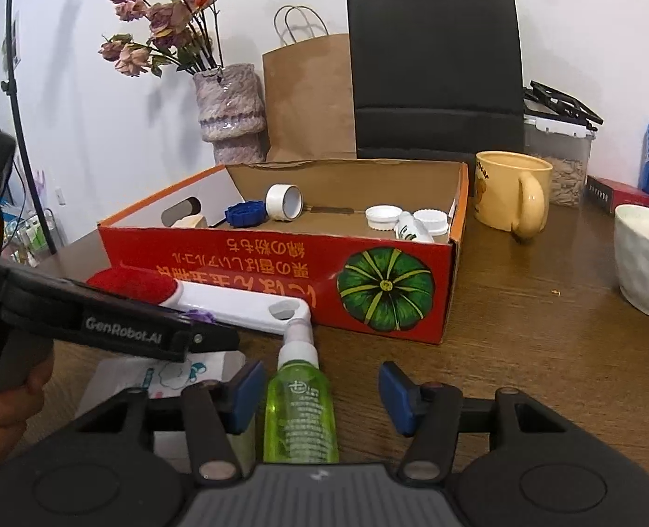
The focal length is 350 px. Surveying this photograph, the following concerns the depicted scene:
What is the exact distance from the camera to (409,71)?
1.428 ft

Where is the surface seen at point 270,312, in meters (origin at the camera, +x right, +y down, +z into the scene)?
(-0.035, 0.032, 0.225)

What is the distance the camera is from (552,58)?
0.400 m

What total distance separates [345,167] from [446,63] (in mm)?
217

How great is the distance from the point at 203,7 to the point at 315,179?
345 mm

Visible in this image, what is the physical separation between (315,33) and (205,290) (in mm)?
558

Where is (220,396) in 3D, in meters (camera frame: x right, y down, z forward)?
(-0.029, 0.037, 0.089)

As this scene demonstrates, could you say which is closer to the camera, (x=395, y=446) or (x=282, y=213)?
(x=395, y=446)

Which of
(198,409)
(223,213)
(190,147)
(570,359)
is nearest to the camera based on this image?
(198,409)

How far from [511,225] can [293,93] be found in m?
0.446

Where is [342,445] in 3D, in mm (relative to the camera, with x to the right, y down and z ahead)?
(9, 89, 153)

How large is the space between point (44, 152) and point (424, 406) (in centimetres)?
194.4

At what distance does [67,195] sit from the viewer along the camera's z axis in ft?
4.229

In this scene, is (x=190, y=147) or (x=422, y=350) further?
(x=190, y=147)

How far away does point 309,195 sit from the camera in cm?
45.2

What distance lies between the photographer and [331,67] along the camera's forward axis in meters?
0.525

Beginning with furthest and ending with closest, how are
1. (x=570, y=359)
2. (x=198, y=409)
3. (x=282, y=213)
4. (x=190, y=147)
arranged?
1. (x=190, y=147)
2. (x=282, y=213)
3. (x=570, y=359)
4. (x=198, y=409)

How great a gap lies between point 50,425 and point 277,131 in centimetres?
61.0

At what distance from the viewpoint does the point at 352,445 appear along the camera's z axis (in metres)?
0.153

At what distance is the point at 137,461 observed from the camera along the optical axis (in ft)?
0.167

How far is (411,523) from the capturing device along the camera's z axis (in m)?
0.040

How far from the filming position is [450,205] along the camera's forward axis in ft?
1.255

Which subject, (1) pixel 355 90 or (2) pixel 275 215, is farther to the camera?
(1) pixel 355 90
